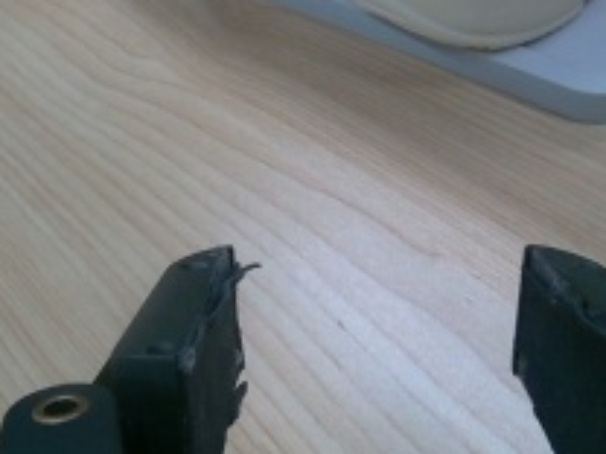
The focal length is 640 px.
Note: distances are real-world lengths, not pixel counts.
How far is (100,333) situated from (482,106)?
144mm

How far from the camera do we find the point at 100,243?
221mm

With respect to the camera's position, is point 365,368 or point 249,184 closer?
point 365,368

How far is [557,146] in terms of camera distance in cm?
19.5

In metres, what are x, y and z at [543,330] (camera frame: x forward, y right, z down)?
(0.091, 0.035, 0.015)

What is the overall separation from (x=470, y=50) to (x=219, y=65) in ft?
0.328

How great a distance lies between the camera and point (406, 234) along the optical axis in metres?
0.191

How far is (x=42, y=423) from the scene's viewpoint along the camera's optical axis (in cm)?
6.6

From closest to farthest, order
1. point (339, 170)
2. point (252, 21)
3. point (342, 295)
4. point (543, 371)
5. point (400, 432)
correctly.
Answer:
point (543, 371), point (400, 432), point (342, 295), point (339, 170), point (252, 21)

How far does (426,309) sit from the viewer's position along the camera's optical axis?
176mm

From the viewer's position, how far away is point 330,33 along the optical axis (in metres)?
0.250

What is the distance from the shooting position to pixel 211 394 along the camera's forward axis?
0.263 feet

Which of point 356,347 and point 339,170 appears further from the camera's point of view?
point 339,170

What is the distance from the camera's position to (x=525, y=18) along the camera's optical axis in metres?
0.195

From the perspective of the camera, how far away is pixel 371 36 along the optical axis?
0.241 meters

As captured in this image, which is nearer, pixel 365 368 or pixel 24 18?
pixel 365 368

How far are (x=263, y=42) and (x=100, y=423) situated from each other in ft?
0.703

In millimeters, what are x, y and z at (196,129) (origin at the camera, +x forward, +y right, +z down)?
(240, -39, -36)

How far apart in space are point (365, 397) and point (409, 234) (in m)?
0.052

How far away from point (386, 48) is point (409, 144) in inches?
1.91

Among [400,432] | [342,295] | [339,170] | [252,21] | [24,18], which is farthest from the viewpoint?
[24,18]

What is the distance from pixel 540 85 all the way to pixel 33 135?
0.639 ft

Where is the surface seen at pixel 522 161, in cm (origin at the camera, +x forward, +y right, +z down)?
(19.5, 6.8, -2.0)
